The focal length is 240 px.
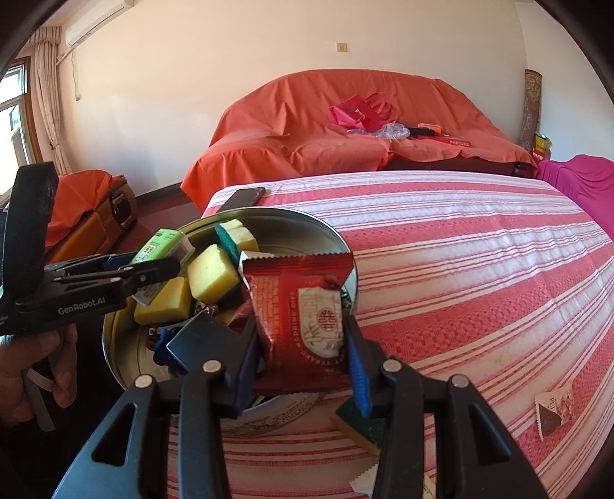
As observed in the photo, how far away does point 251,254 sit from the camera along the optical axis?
24.7 centimetres

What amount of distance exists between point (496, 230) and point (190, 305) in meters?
0.500

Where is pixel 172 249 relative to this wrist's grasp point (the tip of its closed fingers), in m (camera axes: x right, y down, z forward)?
(-0.107, -0.048, 0.045)

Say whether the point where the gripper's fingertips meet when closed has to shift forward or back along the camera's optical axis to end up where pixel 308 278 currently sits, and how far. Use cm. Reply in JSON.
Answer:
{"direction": "back", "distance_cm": 2.0}

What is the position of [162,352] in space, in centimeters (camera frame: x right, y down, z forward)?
(-12.9, 8.3, 18.1)

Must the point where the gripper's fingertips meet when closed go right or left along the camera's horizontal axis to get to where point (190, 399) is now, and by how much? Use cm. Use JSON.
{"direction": "left", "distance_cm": 3.5}

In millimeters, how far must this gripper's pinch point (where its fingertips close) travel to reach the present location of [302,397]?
51

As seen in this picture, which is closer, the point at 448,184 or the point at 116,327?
the point at 116,327

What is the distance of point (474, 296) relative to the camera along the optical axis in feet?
0.736

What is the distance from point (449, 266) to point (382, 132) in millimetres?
1104

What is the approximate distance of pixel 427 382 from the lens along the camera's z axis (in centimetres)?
6.8

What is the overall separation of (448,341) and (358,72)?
5.759 feet

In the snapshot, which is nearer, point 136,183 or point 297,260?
point 297,260

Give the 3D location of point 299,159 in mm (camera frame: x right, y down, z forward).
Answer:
(-2, -445, 929)

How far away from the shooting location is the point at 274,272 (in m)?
0.112

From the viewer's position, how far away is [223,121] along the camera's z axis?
126.2 centimetres

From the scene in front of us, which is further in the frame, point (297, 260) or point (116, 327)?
point (116, 327)

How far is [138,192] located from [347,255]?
241.4 centimetres

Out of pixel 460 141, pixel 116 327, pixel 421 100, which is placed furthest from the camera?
pixel 421 100

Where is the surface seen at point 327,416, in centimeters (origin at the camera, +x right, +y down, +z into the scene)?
(2.2, 12.2, 15.9)

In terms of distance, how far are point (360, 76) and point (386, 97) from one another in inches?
9.40

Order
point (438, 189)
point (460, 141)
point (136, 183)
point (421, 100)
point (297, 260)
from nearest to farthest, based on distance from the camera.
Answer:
point (297, 260) < point (438, 189) < point (460, 141) < point (421, 100) < point (136, 183)

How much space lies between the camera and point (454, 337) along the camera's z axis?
192 millimetres

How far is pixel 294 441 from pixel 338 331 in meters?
0.120

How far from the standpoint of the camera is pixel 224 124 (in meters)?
1.270

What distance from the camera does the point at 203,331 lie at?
0.540 feet

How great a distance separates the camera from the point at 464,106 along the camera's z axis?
1.209 meters
